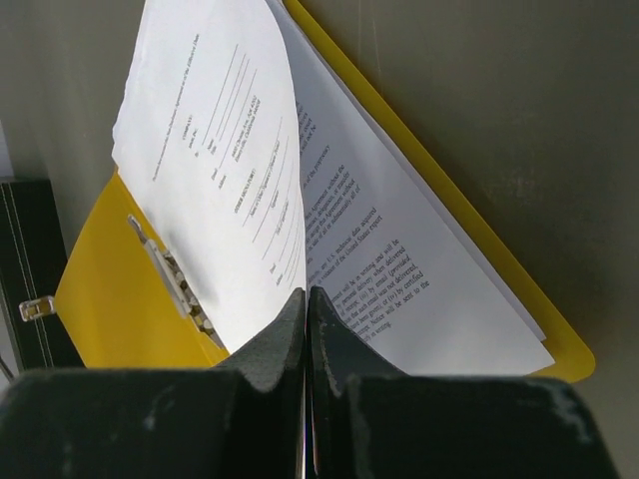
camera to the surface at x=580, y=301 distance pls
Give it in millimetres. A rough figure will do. 138 millimetres
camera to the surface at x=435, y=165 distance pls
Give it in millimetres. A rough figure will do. 160 millimetres
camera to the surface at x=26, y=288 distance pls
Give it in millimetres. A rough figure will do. 514 millimetres
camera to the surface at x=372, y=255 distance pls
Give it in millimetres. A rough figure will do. 192 millimetres
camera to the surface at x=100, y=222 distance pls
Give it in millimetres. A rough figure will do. 404 millimetres
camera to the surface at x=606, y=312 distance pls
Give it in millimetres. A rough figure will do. 133 millimetres
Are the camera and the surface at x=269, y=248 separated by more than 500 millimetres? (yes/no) no
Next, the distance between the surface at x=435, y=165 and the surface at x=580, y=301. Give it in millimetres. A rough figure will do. 73 millimetres
